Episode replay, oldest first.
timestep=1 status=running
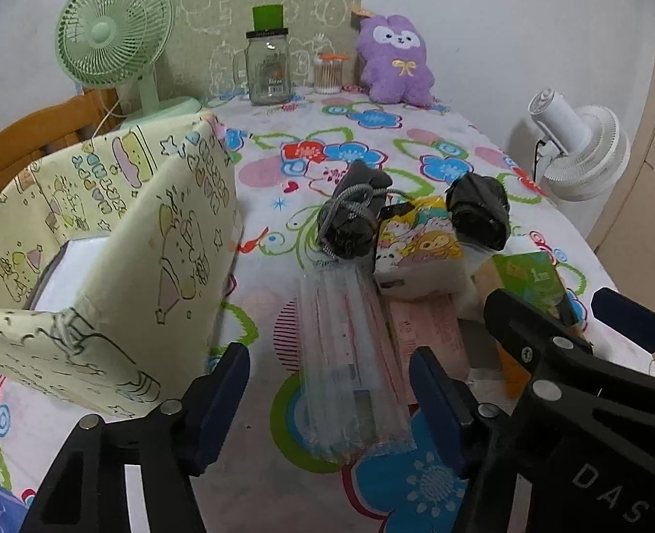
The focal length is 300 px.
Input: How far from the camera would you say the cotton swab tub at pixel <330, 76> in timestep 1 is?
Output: 48.6 cm
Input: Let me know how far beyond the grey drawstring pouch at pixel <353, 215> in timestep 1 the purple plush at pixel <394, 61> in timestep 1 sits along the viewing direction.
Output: 24.6 cm
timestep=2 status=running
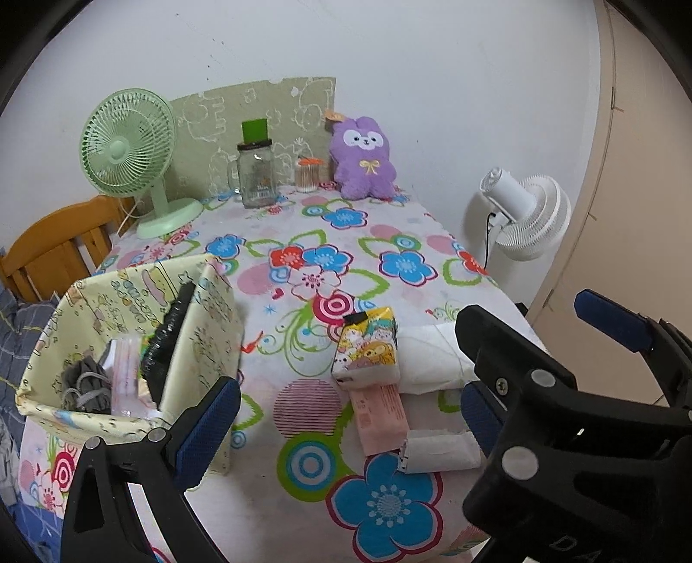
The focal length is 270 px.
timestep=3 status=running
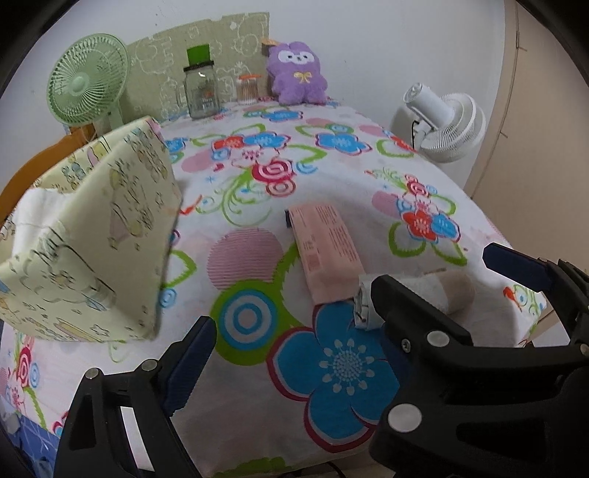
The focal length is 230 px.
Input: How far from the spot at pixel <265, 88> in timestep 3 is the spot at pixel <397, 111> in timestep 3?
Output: 47.8 cm
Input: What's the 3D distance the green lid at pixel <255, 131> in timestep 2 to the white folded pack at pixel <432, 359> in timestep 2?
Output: 49.3 cm
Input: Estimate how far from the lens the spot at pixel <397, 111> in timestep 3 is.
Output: 64.5 cm
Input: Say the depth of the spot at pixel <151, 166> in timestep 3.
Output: 13.4 cm
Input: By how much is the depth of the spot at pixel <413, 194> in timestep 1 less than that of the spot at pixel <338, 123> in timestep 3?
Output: 9.1 cm
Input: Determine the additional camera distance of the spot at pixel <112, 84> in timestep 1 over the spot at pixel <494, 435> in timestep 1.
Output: 26.6 cm
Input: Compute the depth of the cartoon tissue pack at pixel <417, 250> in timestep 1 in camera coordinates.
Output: 16.0 cm
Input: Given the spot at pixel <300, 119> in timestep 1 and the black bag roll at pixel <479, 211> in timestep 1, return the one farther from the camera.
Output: the spot at pixel <300, 119> in timestep 1
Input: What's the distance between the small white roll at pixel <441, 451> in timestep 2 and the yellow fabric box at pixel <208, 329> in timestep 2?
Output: 18.8 cm
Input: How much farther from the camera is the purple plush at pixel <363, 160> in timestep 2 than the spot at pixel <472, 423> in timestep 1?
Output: 43.6 cm
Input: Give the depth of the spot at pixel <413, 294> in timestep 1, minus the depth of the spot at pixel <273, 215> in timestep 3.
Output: -2.9 cm
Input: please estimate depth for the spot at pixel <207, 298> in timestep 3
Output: 14.2 cm
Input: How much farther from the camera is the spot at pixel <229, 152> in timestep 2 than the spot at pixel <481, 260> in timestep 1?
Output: 35.6 cm
